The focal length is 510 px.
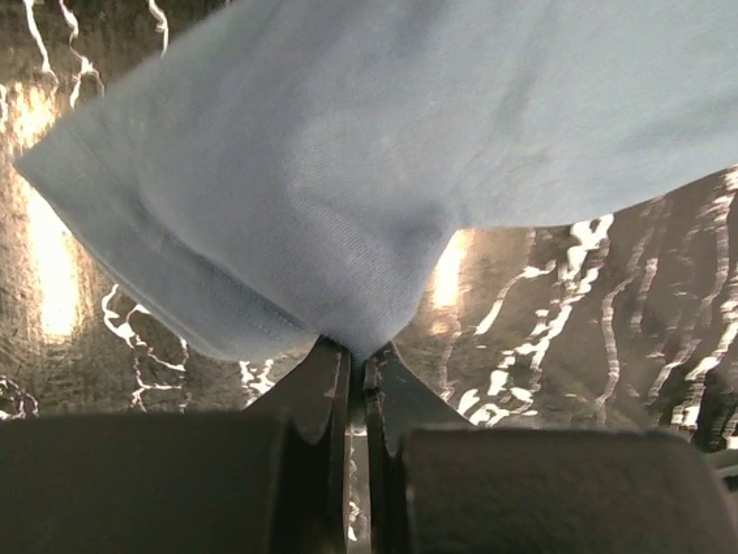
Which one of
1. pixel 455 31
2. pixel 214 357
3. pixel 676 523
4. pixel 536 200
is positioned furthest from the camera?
pixel 536 200

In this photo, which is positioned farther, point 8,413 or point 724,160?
point 724,160

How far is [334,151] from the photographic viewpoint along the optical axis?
0.18 meters

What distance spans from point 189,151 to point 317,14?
0.203ft

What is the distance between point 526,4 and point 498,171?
62 mm

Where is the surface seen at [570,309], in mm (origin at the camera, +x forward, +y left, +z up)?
(263, -104, -17)

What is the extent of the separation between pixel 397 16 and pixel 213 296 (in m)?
0.12

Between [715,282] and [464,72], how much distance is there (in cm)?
21.8

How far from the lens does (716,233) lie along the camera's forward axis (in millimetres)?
282

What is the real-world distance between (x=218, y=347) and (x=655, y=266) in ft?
0.75

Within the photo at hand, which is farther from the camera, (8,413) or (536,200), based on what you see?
(536,200)

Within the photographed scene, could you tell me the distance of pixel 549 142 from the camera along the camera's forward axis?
0.21 metres

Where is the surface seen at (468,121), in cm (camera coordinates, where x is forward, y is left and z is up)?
(19.2, -3.8, 5.9)

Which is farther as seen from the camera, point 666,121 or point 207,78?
point 666,121

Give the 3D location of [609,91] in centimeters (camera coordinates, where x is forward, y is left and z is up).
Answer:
(20.6, -9.9, 7.6)

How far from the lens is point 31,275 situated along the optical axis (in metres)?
0.17

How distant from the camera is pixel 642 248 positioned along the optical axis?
26.6cm

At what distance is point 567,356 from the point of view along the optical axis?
275mm

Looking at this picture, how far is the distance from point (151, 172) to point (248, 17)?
0.06m

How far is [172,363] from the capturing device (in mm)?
199

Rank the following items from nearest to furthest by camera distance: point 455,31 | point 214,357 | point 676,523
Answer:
point 676,523 → point 455,31 → point 214,357

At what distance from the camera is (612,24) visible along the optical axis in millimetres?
194

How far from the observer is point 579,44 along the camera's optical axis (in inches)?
7.56
